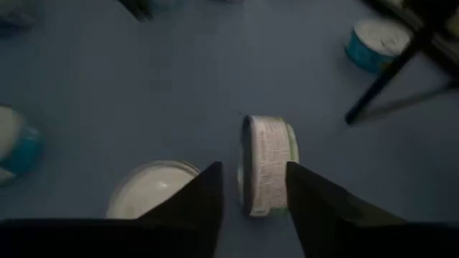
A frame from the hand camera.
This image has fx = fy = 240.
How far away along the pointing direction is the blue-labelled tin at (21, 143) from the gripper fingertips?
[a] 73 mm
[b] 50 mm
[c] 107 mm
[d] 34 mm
c
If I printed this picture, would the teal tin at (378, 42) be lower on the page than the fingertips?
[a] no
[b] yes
a
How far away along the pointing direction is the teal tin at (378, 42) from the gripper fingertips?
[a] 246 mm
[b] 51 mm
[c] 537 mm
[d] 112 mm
a
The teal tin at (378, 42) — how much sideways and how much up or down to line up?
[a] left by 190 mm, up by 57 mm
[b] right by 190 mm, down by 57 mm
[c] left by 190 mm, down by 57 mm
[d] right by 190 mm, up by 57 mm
d
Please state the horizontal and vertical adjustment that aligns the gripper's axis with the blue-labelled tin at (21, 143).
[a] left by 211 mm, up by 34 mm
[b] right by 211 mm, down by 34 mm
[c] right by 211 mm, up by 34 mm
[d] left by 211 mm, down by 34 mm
d
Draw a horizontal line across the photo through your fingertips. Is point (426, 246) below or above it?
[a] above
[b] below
b
